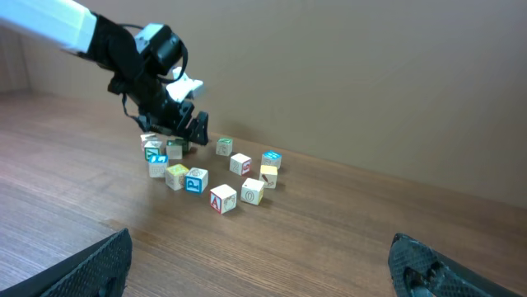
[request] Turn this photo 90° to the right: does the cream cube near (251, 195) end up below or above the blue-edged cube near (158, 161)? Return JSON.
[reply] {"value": "below"}
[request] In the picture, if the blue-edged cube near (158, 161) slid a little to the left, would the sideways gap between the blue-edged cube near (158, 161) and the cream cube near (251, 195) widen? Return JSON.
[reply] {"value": "yes"}
